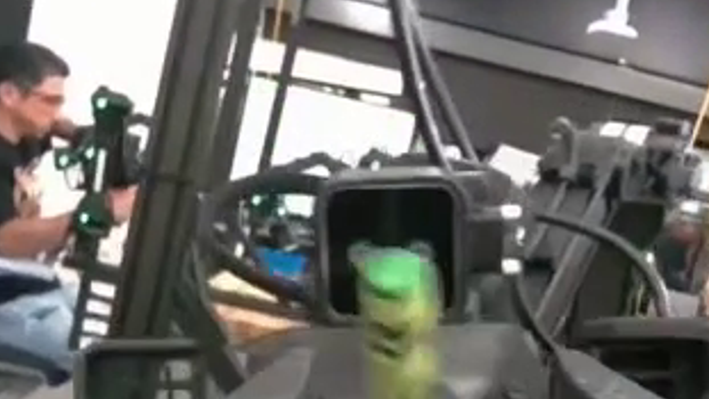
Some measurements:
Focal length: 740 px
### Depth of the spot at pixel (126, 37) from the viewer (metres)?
3.665m

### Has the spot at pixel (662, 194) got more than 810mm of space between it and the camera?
No

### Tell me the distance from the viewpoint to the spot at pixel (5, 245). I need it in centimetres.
210.7cm

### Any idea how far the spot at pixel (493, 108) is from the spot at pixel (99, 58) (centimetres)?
216.1cm

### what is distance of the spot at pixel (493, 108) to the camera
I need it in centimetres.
437.4cm

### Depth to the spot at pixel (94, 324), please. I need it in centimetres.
175.1cm

